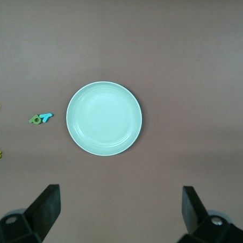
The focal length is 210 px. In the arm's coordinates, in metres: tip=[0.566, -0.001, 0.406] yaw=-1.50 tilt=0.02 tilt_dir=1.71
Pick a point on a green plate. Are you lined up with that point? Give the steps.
Green plate: pixel (103, 119)
Where the gripper would land: (135, 120)
Gap right in the picture ≈ -0.084 m
Gap up in the picture ≈ 0.002 m
Picture right, in the arm's axes = (cos(yaw), sin(yaw)) = (cos(-1.50), sin(-1.50)) = (0.071, -0.997)
Picture up, in the arm's axes = (-sin(yaw), cos(yaw)) = (0.997, 0.071)
Move = gap right × picture right + gap up × picture up = -0.084 × (0.071, -0.997) + 0.002 × (0.997, 0.071) = (-0.004, 0.084) m
New position = tip + move = (0.566, -0.001) + (-0.004, 0.084) = (0.562, 0.083) m
Distance to move = √((-0.004)² + 0.084²) = 0.084 m
Lined up (within 0.02 m)? 0.084 ≥ 0.02, so no
